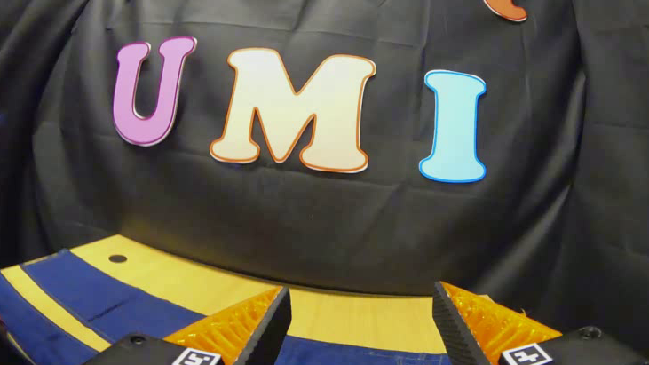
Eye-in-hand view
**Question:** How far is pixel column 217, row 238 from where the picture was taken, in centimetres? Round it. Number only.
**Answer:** 62

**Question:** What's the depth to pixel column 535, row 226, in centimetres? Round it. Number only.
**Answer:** 62

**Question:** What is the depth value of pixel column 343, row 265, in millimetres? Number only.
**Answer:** 608

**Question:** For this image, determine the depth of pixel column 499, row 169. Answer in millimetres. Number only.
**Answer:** 552

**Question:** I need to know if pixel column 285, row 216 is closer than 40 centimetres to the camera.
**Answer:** No

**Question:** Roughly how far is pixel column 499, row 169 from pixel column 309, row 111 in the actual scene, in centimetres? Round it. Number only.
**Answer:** 44

